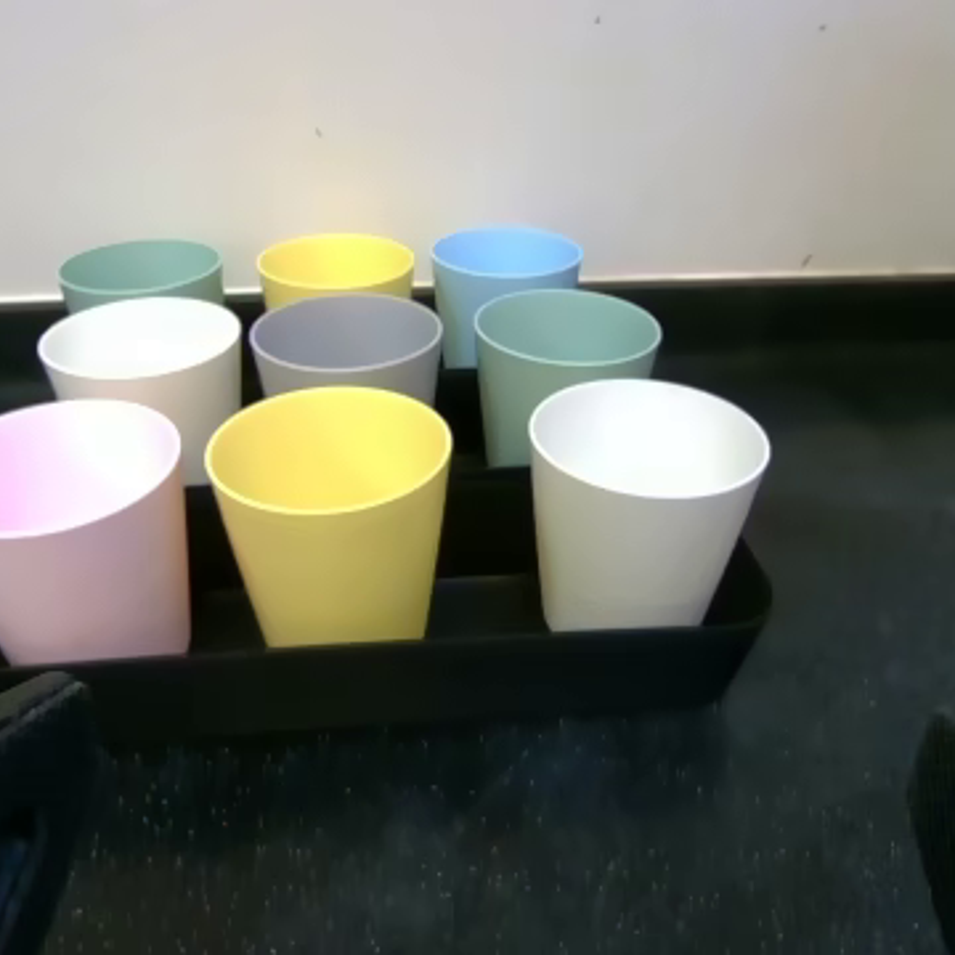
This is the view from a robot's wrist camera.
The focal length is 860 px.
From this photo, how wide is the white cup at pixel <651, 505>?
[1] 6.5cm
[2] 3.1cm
1
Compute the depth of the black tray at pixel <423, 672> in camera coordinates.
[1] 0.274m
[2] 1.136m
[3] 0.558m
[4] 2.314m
1
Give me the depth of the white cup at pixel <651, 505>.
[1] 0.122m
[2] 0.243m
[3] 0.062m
2
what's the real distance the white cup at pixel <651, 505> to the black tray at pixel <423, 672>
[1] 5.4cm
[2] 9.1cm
2
